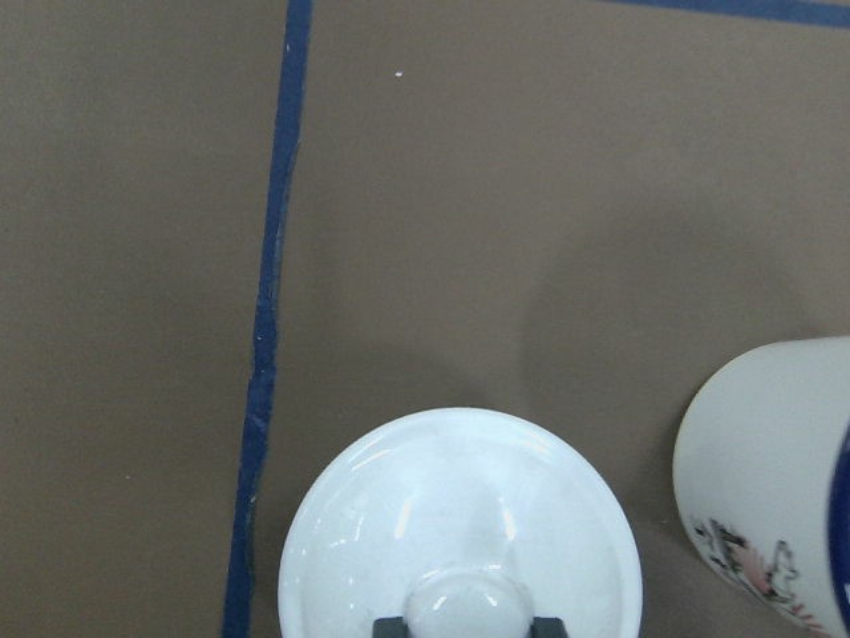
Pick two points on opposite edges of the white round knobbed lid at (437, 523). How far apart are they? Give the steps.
Real size ≈ 10.1 cm
Opposite edges: (292, 523), (627, 523)
Size in pixels = 627 - 292 = 335 px
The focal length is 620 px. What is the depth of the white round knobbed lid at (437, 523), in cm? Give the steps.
Depth = focal length × real size / size in pixels = 620 × 10.1 / 335 = 18.7 cm
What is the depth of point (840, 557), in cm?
14.3
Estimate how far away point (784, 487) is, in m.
0.166
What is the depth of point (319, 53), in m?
0.241
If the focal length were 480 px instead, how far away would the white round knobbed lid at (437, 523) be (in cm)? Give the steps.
Depth = focal length × real size / size in pixels = 480 × 10.1 / 335 = 14.5 cm
